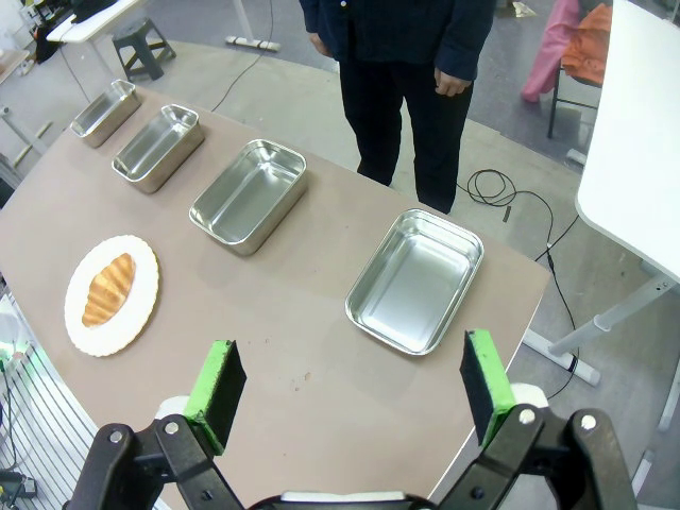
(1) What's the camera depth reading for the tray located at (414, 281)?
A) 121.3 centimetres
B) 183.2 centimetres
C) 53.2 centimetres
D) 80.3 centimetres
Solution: C) 53.2 centimetres
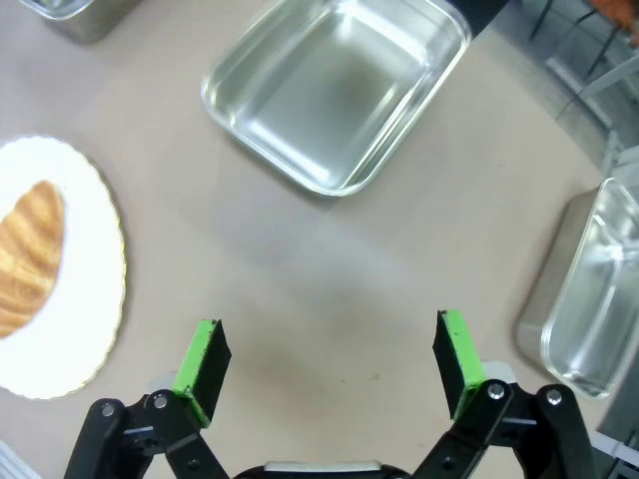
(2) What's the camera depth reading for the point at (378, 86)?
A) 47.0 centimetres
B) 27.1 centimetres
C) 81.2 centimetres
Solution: B) 27.1 centimetres
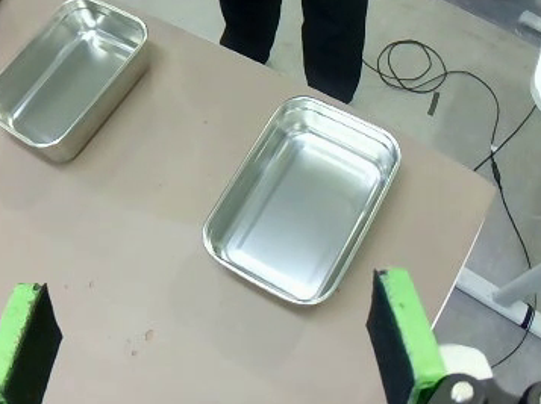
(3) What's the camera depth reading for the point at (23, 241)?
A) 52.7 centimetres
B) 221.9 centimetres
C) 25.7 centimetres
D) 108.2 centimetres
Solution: A) 52.7 centimetres
